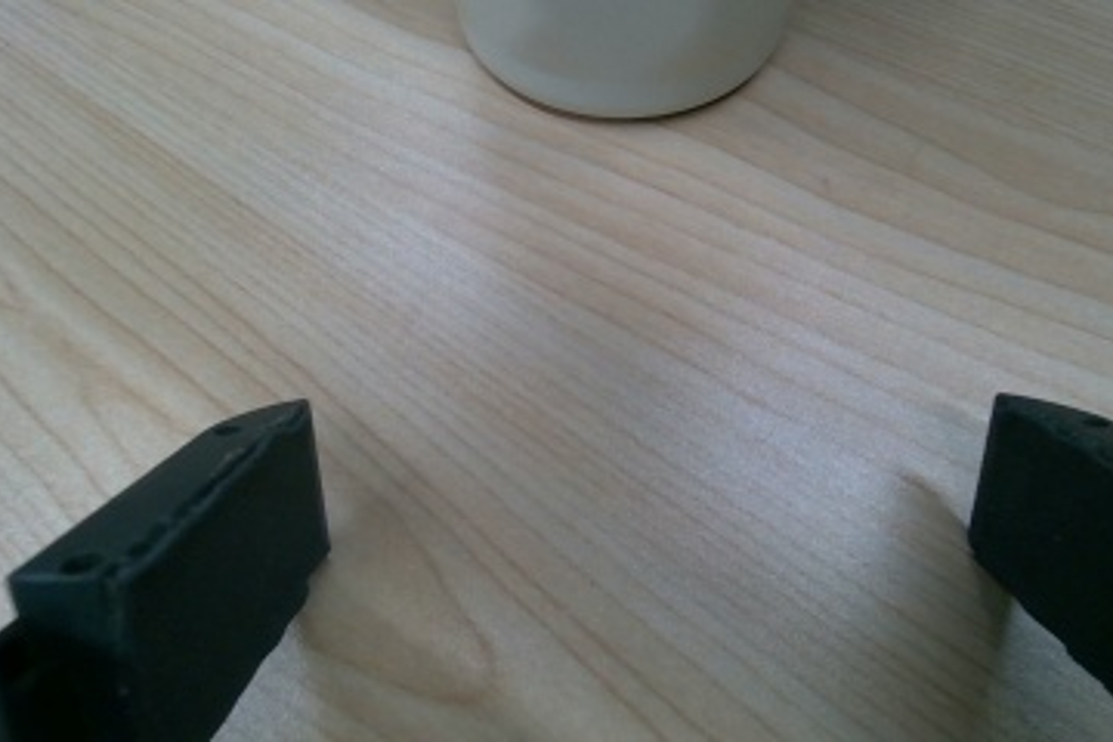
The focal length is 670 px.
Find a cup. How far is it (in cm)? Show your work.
Position in the image: (607, 57)
Edges: (477, 58), (768, 58)
Apparent span = 768 - 477 = 291 px
True span ≈ 5.9 cm
Distance = focal length · true span / apparent span = 670 · 5.9 / 291 = 13.6 cm
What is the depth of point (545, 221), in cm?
12.4
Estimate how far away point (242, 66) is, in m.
0.143
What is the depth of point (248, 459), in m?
0.066
